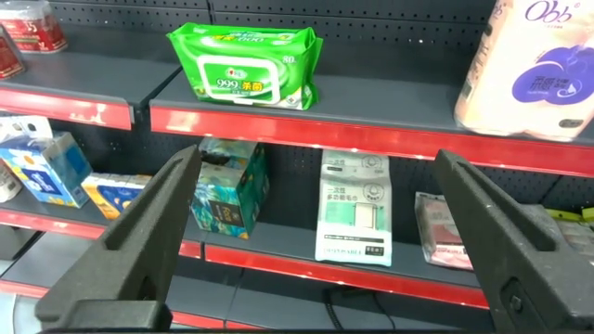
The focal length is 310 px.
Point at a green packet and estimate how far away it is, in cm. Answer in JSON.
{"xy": [248, 65], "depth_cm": 39.1}
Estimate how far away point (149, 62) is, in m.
0.550
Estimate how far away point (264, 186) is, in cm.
77.5
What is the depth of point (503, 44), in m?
0.343
